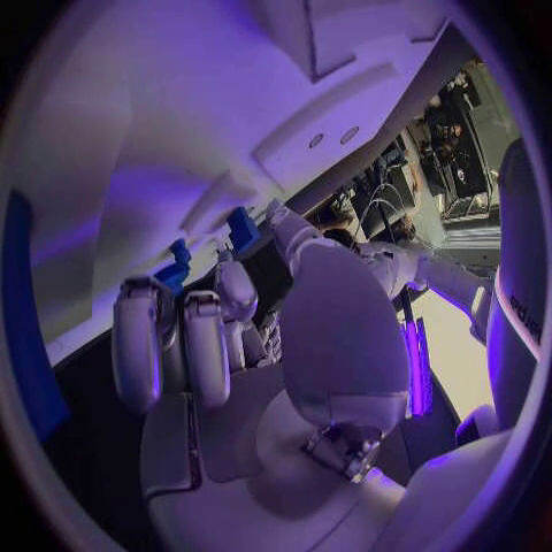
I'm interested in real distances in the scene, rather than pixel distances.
The point at <202, 159> and the point at <217, 152> are 0.8 cm apart.
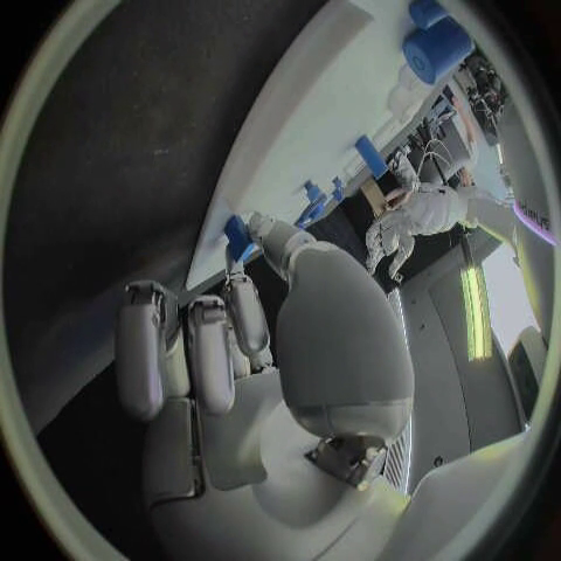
The point at <202, 157> and the point at <382, 164> are 15.1 cm apart.
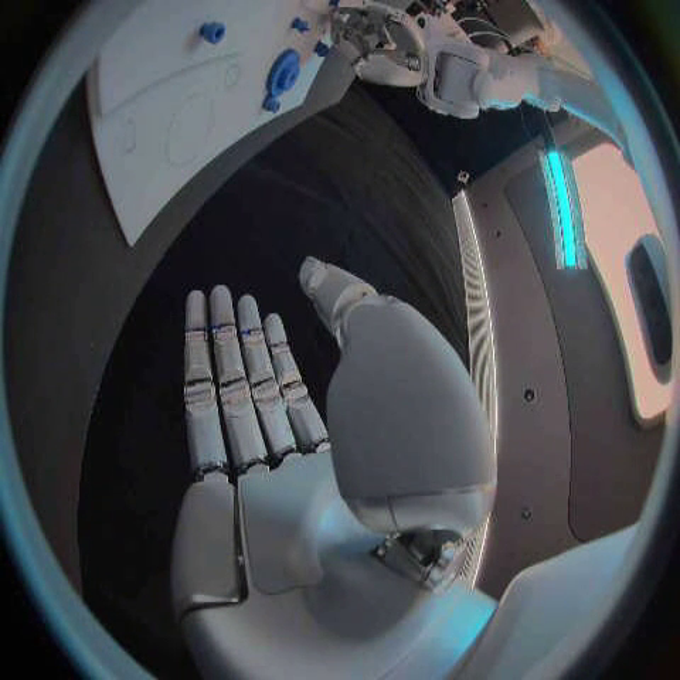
The point at <204, 150> and the point at <210, 148> are 1.1 cm apart.
